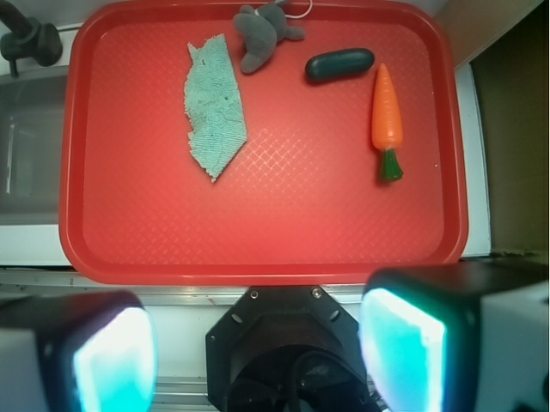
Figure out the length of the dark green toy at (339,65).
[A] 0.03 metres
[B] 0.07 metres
[B] 0.07 metres
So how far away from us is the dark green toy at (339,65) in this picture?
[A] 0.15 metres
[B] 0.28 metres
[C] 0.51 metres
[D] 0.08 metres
[B] 0.28 metres
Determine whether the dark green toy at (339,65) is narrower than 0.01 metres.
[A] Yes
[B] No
[B] No
